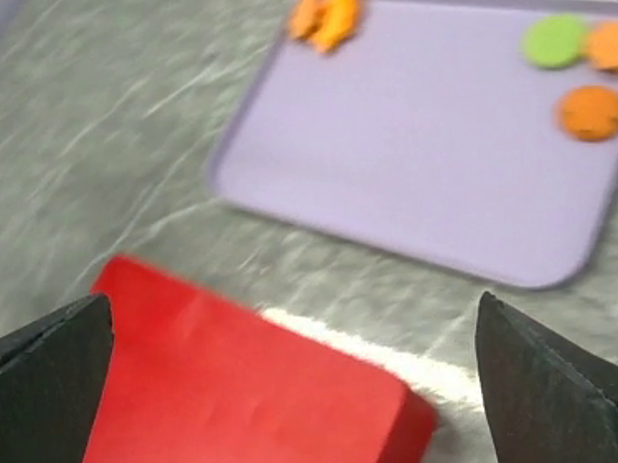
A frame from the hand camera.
The straight-line distance between the gripper tips and the lilac tray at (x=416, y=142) is 13.8 inches.
Relative to my fingers, the orange cookie at (x=590, y=112) is on my right.
From the viewpoint of this photo, the green cookie at (x=554, y=40) is 17.9 inches away.
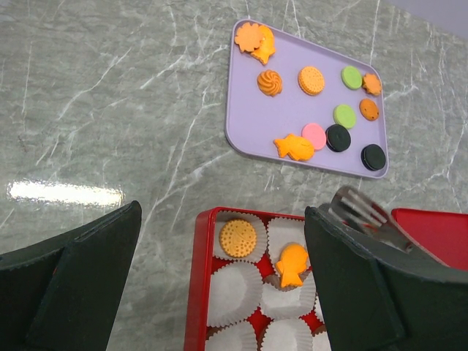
The straight-line distance between the gripper tips and the orange fish-shaped cookie at (x=291, y=265) is 10.1 inches.
Relative to my fingers, the red box at (x=205, y=265) is on my left.
From the viewpoint of this photo, the purple tray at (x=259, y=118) is 16.7 inches away.
